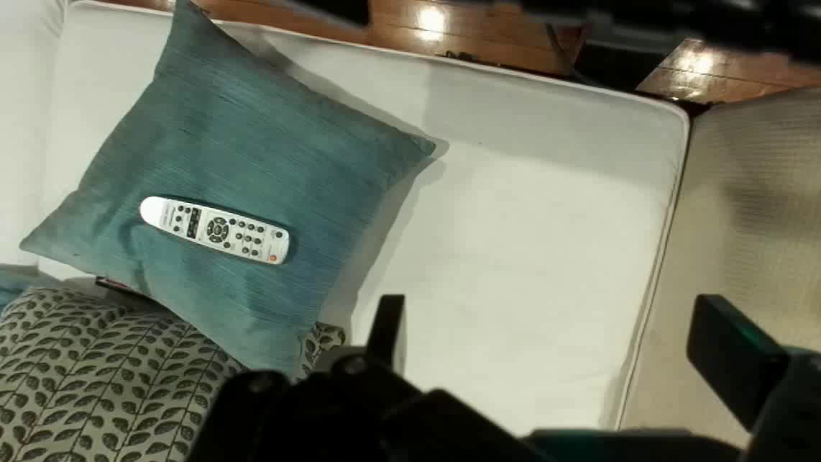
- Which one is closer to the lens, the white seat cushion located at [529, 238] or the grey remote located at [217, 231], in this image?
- The grey remote, I think.
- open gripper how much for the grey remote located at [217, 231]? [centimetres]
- 4.5 centimetres wide.
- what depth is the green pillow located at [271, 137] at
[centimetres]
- Looks like 61.6 centimetres.
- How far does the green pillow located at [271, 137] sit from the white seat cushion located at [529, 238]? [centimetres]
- Approximately 35.1 centimetres.
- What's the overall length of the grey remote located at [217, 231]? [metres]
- It measures roughly 0.170 metres.
